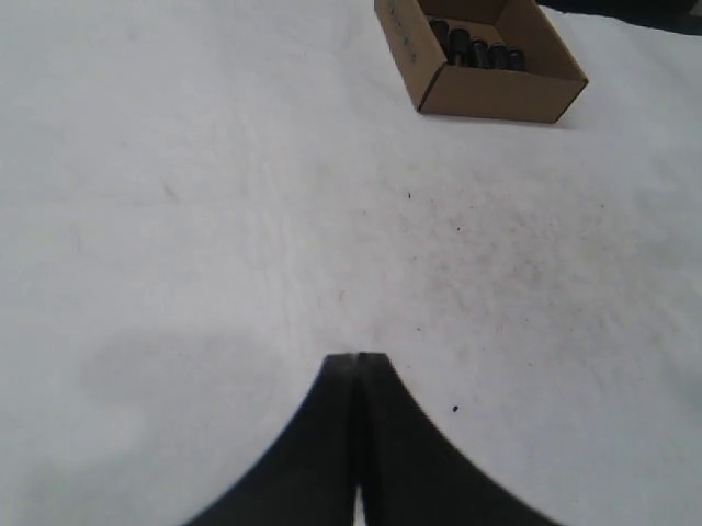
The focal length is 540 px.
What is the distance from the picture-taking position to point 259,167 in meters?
0.355

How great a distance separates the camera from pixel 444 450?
77 mm

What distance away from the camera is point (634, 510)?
0.970 ft

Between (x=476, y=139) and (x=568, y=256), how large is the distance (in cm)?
11.8

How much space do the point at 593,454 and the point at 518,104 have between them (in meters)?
0.277

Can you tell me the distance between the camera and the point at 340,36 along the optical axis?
1.505 feet

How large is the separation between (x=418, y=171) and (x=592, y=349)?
0.167m

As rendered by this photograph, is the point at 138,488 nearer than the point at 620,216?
Yes

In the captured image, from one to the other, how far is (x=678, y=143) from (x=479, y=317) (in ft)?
1.098

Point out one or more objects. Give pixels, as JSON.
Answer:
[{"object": "box", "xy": [483, 67]}]

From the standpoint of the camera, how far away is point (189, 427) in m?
0.254

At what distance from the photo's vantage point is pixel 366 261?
338 millimetres

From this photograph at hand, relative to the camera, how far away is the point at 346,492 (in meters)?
0.068

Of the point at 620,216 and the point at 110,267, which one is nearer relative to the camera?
the point at 110,267

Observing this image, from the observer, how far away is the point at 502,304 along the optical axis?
0.350 meters

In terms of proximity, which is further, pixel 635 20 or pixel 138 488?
pixel 635 20

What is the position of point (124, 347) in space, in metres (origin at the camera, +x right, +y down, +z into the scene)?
(-0.111, 0.053, 0.266)

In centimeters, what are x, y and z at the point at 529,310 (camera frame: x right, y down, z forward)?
(11.5, 4.6, 35.3)
